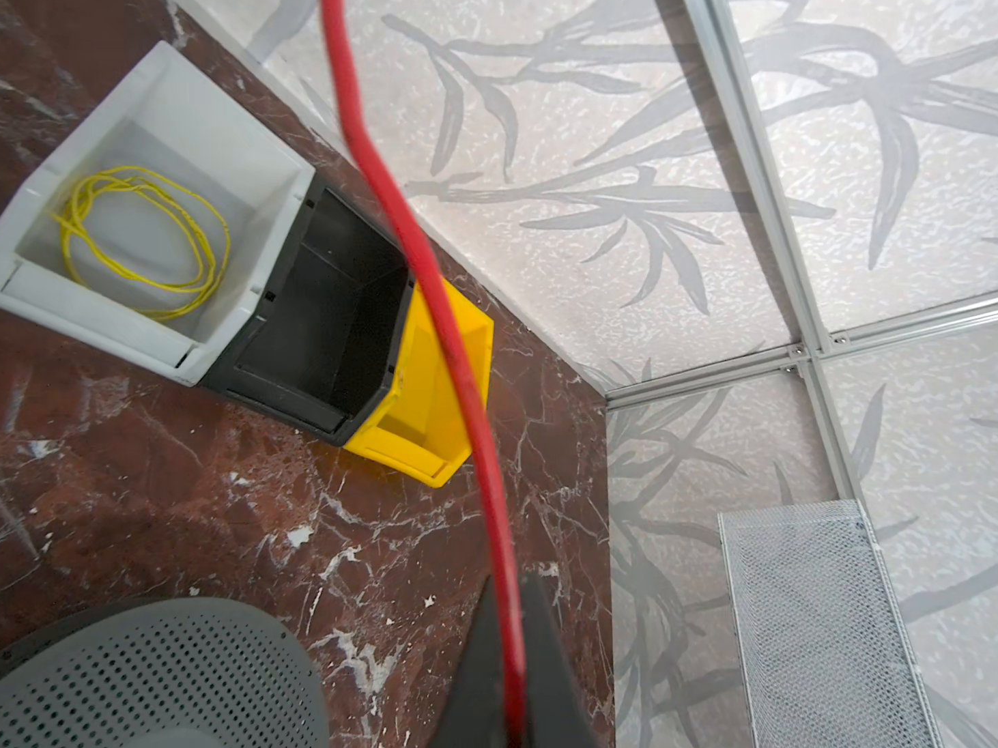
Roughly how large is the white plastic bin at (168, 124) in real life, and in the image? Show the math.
True span: about 18.6 cm
Opposite edges: (68, 335), (246, 112)
Apparent span = sqrt((246 - 68)^2 + (335 - 112)^2) = 285 px
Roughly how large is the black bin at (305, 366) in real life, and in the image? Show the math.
True span: about 18.3 cm
Opposite edges: (277, 418), (381, 229)
Apparent span = sqrt((381 - 277)^2 + (418 - 229)^2) = 216 px
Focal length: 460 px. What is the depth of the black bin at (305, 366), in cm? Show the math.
Distance = focal length * true span / apparent span = 460 * 18.3 / 216 = 39.0 cm
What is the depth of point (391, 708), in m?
0.402
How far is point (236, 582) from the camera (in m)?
0.332
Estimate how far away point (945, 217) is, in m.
0.584
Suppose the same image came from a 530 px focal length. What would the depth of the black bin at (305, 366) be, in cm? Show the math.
Distance = focal length * true span / apparent span = 530 * 18.3 / 216 = 44.9 cm
